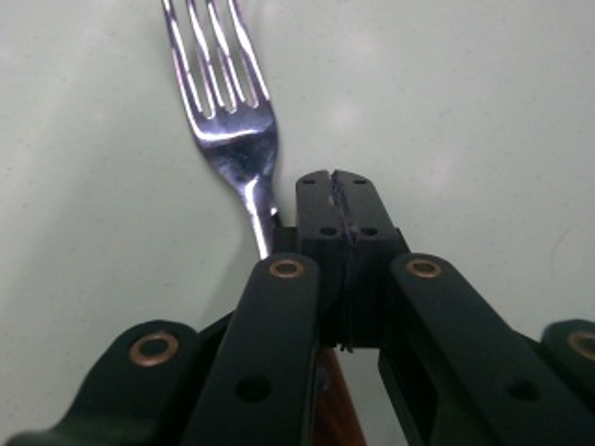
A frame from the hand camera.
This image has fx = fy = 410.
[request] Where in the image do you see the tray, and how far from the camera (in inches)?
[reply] not in view
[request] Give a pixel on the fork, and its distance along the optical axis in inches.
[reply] column 229, row 119, 4.6 inches
